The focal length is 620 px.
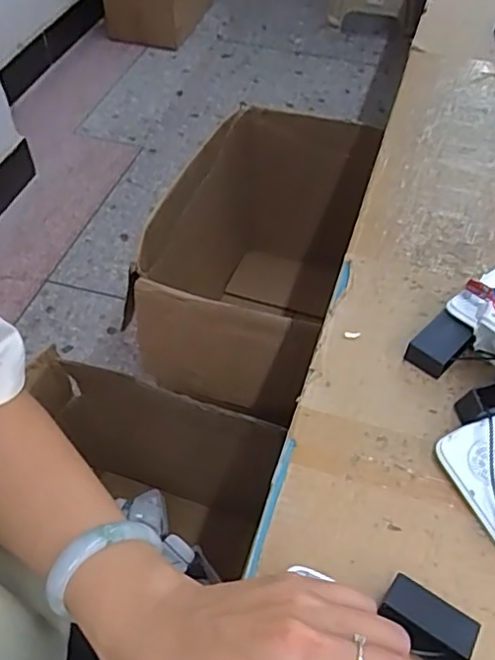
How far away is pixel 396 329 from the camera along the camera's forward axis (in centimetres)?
45.7

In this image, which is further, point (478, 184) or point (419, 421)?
point (478, 184)

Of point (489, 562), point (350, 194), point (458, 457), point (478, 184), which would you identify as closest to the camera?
point (489, 562)

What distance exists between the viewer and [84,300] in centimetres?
151.9

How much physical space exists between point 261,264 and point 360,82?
101.4 cm

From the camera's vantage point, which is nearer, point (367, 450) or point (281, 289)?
point (367, 450)

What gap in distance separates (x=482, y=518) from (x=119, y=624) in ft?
0.70

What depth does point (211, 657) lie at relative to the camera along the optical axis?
23.1 cm

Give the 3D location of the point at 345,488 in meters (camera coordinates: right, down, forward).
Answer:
(0.060, 0.097, 0.366)

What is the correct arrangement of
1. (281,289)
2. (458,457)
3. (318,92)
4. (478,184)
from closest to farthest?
1. (458,457)
2. (478,184)
3. (281,289)
4. (318,92)

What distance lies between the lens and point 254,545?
347 millimetres

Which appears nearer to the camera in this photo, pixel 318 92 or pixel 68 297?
pixel 68 297

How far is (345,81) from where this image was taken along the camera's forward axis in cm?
227.8

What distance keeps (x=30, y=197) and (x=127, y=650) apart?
68.19 inches

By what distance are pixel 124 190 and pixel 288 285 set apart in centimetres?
55.5

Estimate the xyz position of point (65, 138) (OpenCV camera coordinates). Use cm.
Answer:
(-55.7, -57.7, 198.1)

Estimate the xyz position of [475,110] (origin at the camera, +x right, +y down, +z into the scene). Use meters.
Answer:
(0.239, -0.225, 0.670)

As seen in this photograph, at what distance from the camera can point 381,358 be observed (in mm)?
438

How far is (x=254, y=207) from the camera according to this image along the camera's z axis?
155.5cm

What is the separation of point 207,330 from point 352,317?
57.2cm

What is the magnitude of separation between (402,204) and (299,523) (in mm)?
323

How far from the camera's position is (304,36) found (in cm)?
249.1

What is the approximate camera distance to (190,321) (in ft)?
3.36
